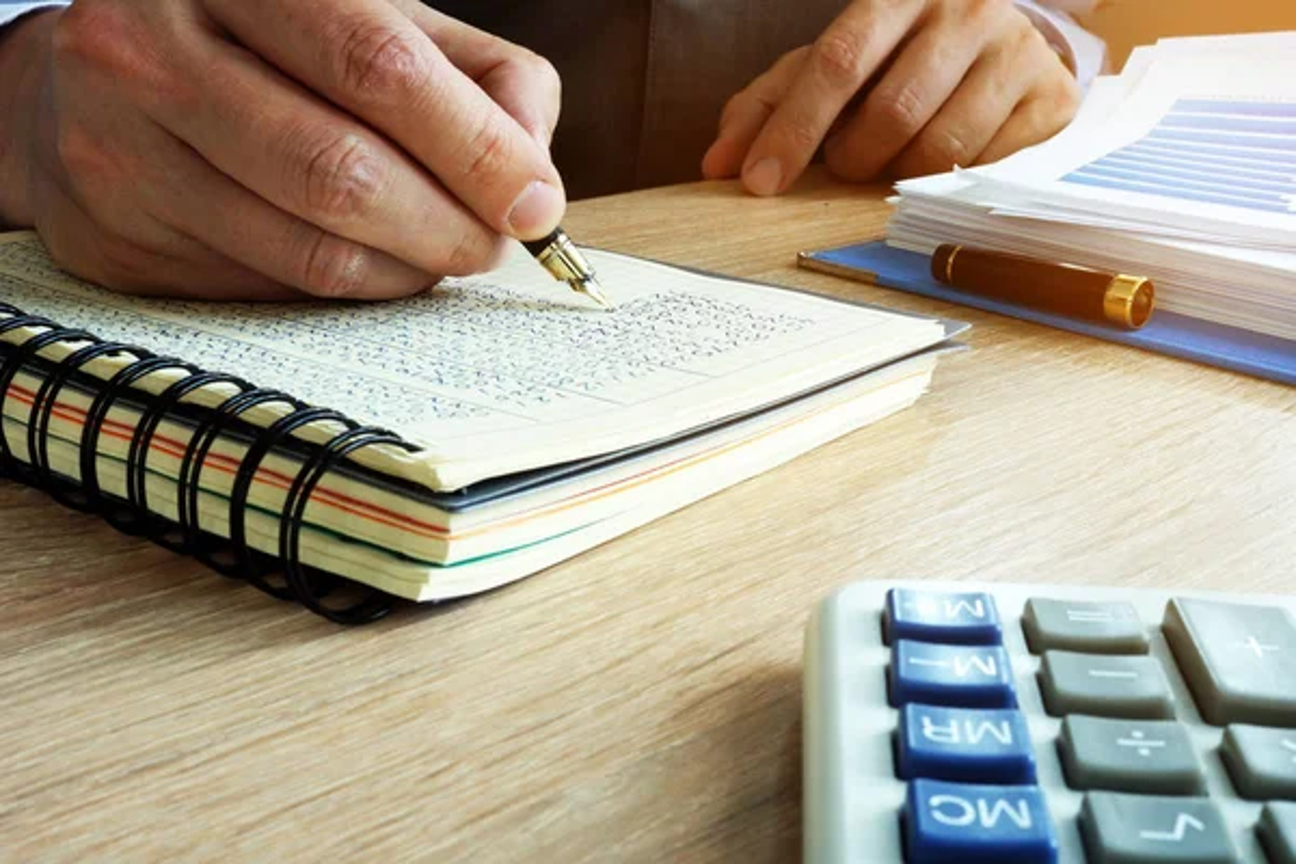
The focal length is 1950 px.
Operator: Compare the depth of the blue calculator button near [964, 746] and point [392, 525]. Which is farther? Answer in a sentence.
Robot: Point [392, 525] is further away.
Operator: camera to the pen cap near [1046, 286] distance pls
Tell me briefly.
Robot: Looks like 477 millimeters.
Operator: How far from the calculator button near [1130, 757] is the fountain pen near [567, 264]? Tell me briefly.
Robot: Estimated: 205 millimeters.
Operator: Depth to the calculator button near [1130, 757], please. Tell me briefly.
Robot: Estimated at 247 millimeters.
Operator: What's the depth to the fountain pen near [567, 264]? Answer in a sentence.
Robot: It's about 420 millimeters away.
